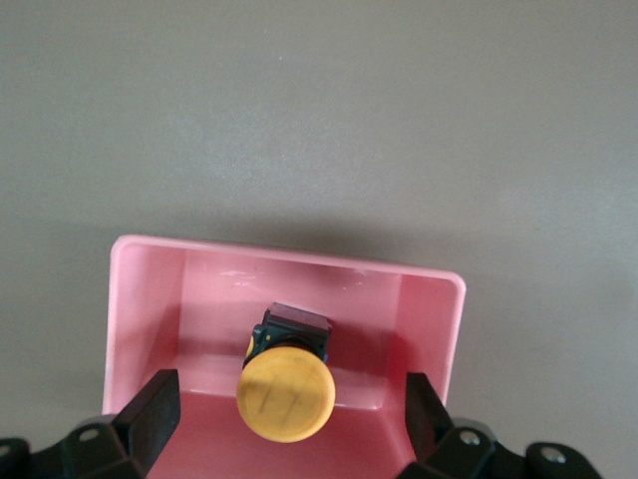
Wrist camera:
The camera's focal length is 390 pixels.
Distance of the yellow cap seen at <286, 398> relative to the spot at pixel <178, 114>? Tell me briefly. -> Straight line: 163 millimetres.
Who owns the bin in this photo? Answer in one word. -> Unknown
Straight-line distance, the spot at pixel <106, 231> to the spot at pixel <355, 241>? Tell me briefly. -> Approximately 145 millimetres.
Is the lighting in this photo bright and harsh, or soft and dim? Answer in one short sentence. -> The lighting is fairly soft and dim.
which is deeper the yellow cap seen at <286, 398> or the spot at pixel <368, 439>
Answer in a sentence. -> It's the spot at pixel <368, 439>.
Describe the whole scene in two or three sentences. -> A pink rectangular bin sits on a plain grey surface, with an object inside that has a round yellow disc and a dark part behind it. Two black gripper fingers reach in from the bottom left and bottom right, on either side of the object.
